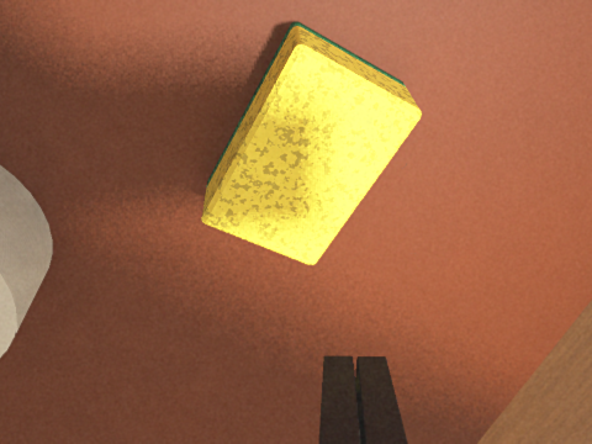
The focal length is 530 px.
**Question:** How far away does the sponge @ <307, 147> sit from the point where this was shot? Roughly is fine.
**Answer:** 21 cm

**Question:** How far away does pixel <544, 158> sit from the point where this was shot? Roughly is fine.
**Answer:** 26 cm

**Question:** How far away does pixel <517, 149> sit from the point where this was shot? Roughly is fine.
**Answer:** 25 cm

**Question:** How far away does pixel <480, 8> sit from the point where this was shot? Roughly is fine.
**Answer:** 21 cm

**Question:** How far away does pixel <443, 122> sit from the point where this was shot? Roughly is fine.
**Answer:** 24 cm

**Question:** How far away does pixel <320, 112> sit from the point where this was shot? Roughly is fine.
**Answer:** 20 cm

